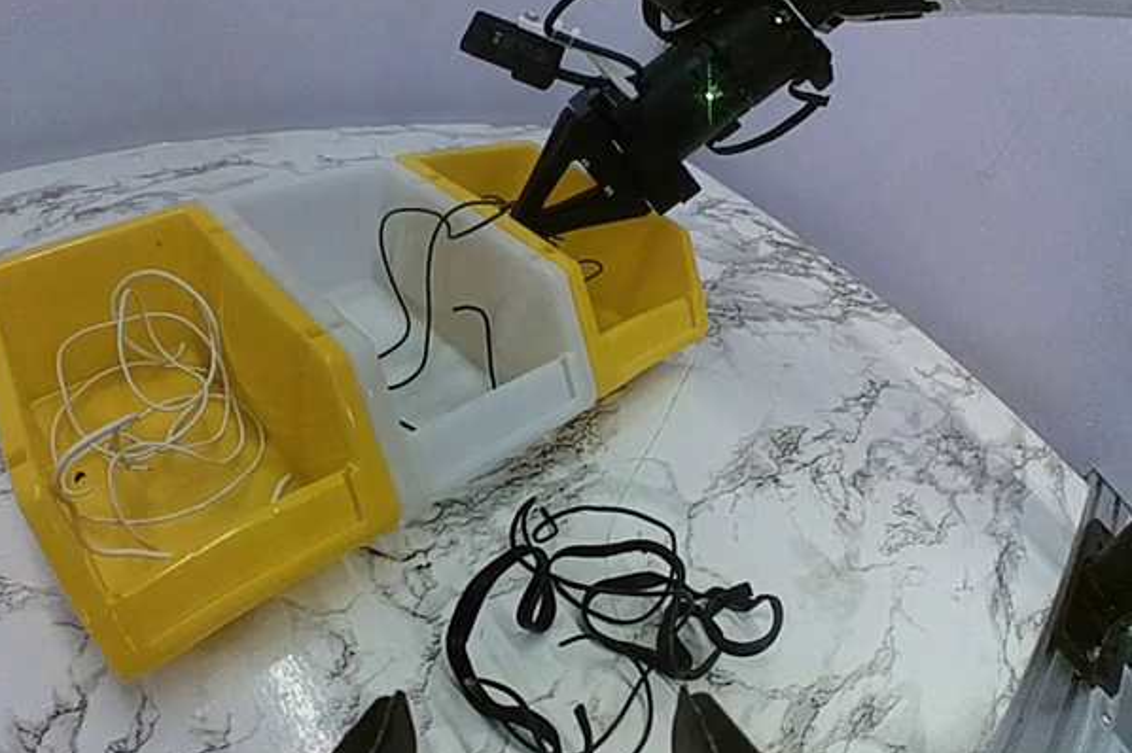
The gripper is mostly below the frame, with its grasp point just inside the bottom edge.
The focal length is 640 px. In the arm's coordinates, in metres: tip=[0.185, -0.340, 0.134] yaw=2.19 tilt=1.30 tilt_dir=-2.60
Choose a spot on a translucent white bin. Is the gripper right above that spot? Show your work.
Translucent white bin: pixel (443, 428)
Where the gripper would land: below the picture
Error right in the picture ≈ -0.019 m
Error up in the picture ≈ 0.145 m
Picture right, in the arm's axes = (cos(yaw), sin(yaw)) = (cos(2.19), sin(2.19)) = (-0.580, 0.814)
Picture up, in the arm's axes = (-sin(yaw), cos(yaw)) = (-0.814, -0.580)
Move = error right * picture right + error up * picture up = -0.019 * (-0.580, 0.814) + 0.145 * (-0.814, -0.580) = (-0.107, -0.100) m
New position = tip + move = (0.185, -0.340) + (-0.107, -0.100) = (0.078, -0.440) m
Distance to move = sqrt((-0.107)^2 + (-0.100)^2) = 0.146 m
Lined up (within 0.02 m)? 0.146 >= 0.02, so no
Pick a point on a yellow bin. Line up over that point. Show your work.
Yellow bin: pixel (243, 551)
Where the gripper would land: below the picture
Error right in the picture ≈ -0.079 m
Error up in the picture ≈ 0.076 m
Picture right, in the arm's axes = (cos(yaw), sin(yaw)) = (cos(2.19), sin(2.19)) = (-0.580, 0.814)
Picture up, in the arm's axes = (-sin(yaw), cos(yaw)) = (-0.814, -0.580)
Move = error right * picture right + error up * picture up = -0.079 * (-0.580, 0.814) + 0.076 * (-0.814, -0.580) = (-0.016, -0.108) m
New position = tip + move = (0.185, -0.340) + (-0.016, -0.108) = (0.169, -0.448) m
Distance to move = sqrt((-0.016)^2 + (-0.108)^2) = 0.109 m
Lined up before the move (within 0.02 m)? 0.109 >= 0.02, so no
